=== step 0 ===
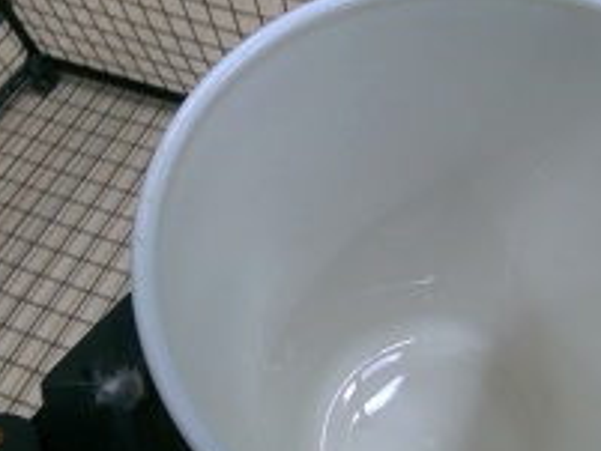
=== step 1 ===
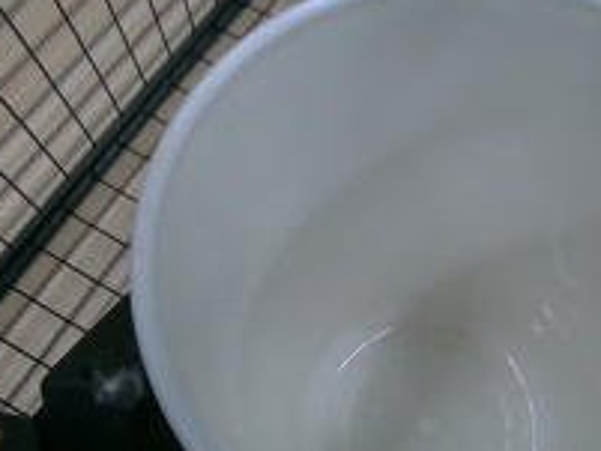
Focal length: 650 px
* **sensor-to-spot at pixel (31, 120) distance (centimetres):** 22.2
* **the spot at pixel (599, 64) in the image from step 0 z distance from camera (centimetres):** 7.0
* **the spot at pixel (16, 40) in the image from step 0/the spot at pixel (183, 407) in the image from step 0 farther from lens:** spot at pixel (16, 40) in the image from step 0
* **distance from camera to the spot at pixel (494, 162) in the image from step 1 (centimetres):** 9.0
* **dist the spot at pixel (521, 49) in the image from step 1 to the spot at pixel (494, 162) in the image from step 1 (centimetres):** 2.0
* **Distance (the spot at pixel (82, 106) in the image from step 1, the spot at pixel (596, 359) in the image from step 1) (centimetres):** 18.3
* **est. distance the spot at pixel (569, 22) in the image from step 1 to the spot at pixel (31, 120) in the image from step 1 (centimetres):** 19.2
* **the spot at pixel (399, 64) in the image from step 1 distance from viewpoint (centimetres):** 7.6
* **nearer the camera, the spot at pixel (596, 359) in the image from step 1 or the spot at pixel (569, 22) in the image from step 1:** spot at pixel (569, 22) in the image from step 1
